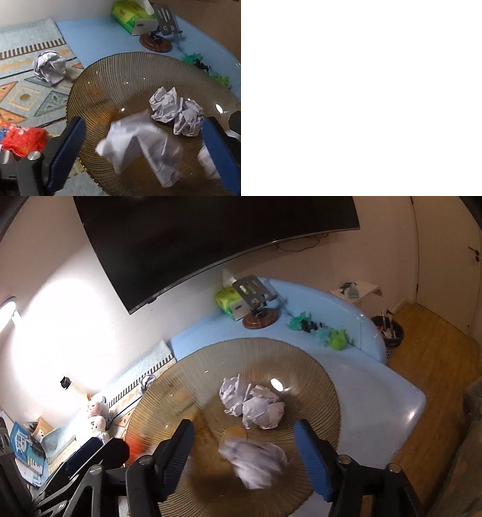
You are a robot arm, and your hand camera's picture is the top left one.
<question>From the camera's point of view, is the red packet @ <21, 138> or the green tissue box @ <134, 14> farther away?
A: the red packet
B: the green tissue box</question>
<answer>B</answer>
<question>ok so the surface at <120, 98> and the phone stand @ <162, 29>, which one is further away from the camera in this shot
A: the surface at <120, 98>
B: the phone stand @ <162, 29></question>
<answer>B</answer>
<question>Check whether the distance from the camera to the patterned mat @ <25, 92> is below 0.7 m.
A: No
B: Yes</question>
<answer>B</answer>
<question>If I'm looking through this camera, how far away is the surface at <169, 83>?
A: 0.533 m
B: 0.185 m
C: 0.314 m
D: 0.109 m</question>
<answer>C</answer>
